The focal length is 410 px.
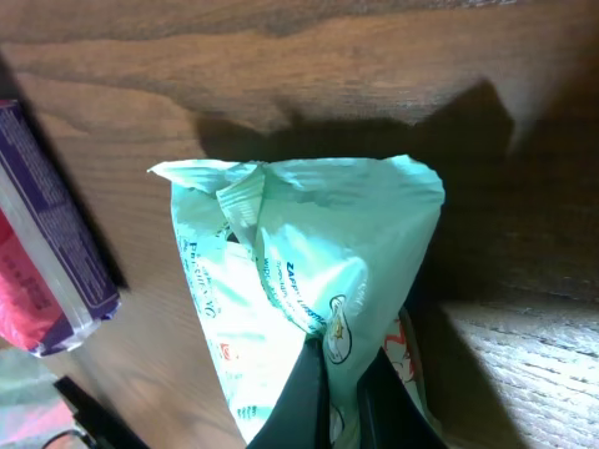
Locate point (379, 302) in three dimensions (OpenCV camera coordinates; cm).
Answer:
(1.4, 1.4, 7.1)

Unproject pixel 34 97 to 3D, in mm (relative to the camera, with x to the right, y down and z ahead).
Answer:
(-120, -58, 193)

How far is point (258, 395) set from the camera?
0.348 feet

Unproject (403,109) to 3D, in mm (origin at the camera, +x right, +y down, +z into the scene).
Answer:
(20, -22, 76)

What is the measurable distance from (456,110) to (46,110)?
0.188m

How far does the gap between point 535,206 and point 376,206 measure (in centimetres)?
2.8

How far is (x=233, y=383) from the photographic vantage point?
11.1 cm

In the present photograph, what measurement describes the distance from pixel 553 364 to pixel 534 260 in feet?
0.083

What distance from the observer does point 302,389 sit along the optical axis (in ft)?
0.218

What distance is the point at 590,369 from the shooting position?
0.244ft

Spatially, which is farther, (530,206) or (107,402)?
(107,402)

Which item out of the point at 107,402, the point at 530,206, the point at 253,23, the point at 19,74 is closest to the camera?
the point at 530,206

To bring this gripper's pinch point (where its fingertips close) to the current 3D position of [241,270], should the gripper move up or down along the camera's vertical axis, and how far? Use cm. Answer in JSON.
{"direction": "up", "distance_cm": 2.4}

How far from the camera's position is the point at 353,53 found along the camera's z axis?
7.7 cm

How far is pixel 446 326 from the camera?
0.094 metres

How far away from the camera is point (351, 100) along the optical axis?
0.082 meters

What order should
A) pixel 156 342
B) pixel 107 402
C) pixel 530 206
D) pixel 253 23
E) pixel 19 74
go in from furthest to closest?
1. pixel 107 402
2. pixel 156 342
3. pixel 19 74
4. pixel 253 23
5. pixel 530 206

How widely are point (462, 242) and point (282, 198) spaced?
3.8 centimetres

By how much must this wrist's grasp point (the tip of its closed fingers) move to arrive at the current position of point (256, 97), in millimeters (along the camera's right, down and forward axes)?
(-18, -65, 6)

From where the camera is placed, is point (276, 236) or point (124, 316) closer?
point (276, 236)

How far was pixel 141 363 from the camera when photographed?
0.999 feet

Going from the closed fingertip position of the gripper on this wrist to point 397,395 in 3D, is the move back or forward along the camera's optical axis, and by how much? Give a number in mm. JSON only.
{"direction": "back", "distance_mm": 32}

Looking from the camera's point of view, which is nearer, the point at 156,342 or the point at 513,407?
the point at 513,407

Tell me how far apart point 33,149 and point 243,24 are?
0.534 ft

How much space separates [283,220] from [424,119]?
0.033 m

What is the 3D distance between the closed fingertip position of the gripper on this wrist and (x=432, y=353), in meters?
0.027

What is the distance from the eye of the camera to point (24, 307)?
203 mm
